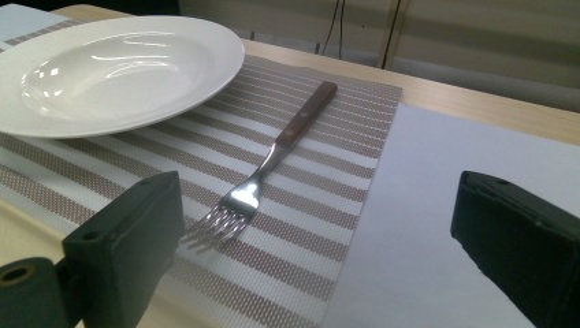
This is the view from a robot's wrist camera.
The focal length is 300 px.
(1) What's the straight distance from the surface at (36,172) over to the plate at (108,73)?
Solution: 12.9 centimetres
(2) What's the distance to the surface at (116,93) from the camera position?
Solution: 26.2 centimetres
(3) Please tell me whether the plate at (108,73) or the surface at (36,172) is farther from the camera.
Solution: the plate at (108,73)
